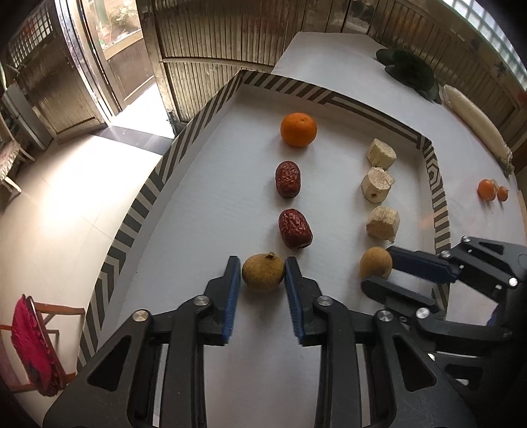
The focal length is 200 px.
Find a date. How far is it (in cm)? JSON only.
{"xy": [287, 179], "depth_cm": 14.2}
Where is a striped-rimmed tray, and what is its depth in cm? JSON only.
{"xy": [155, 184], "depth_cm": 12.2}
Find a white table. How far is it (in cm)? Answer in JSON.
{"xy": [329, 56], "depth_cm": 28.3}
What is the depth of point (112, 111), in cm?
121.5
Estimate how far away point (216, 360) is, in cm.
10.5
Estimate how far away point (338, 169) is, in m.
0.167
